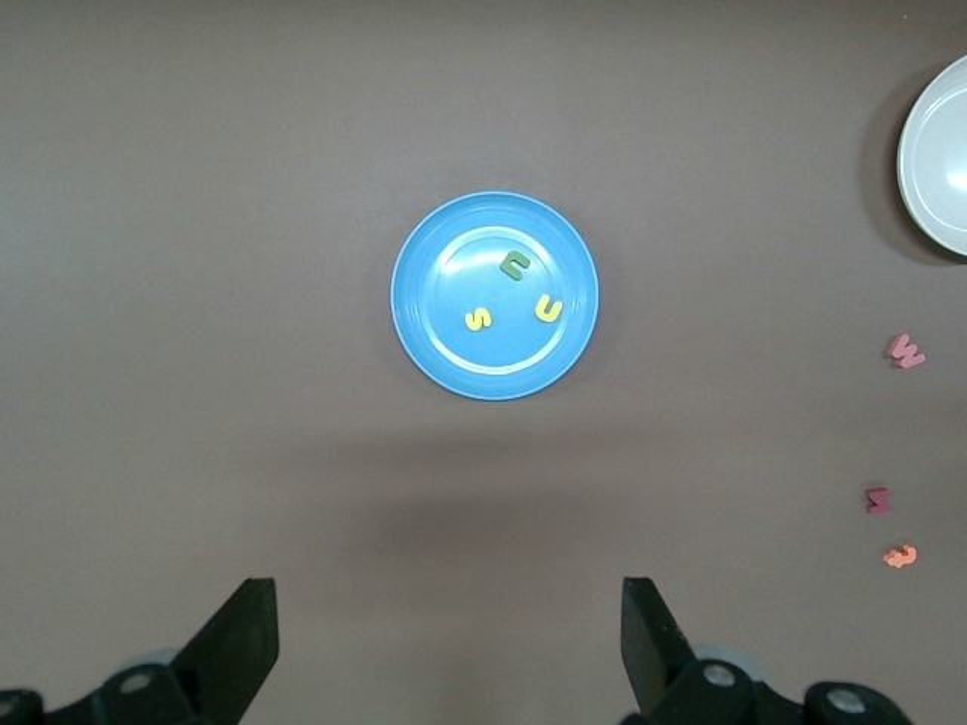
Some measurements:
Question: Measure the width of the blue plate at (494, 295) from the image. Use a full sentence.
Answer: The width of the blue plate at (494, 295) is 19.9 centimeters.

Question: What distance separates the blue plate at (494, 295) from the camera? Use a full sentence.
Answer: The blue plate at (494, 295) sits 57.4 centimeters from the camera.

